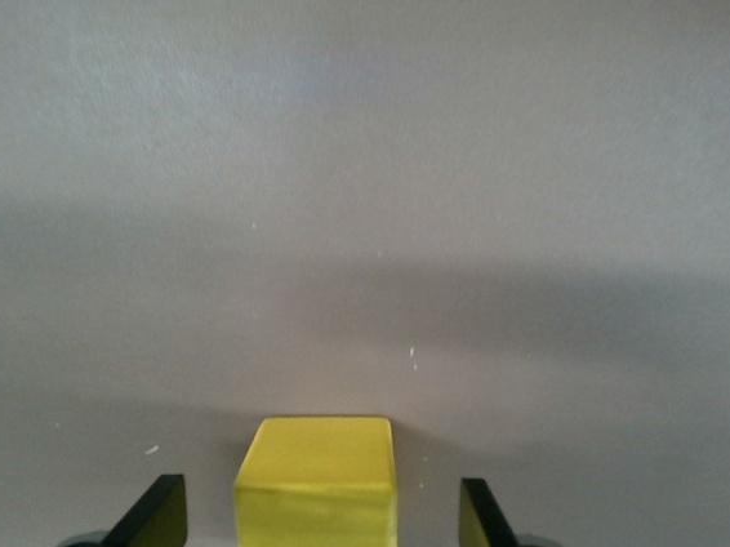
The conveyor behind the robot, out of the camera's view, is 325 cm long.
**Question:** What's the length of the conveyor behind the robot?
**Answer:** 325 cm

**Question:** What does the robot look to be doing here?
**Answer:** It looks to be lining up its open jaws around a block, likely to pick it up or just after setting it down.

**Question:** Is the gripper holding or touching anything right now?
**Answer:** Nothing that I can see

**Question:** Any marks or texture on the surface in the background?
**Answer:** It's a plain grey surface with a few small pale specks scattered on it.

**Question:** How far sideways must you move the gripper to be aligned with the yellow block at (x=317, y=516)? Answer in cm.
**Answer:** 0.2 cm left.

